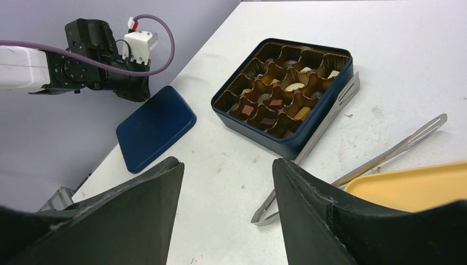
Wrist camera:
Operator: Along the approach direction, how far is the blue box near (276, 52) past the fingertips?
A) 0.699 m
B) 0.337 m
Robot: B
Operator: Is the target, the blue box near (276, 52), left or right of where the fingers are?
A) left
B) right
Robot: B
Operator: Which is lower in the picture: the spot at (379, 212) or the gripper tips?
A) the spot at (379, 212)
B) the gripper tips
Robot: A
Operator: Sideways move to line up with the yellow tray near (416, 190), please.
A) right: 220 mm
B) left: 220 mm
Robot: A
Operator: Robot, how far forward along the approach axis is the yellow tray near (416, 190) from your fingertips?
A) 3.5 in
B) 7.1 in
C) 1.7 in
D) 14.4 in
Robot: C
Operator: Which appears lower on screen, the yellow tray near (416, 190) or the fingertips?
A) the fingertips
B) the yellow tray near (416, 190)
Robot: B
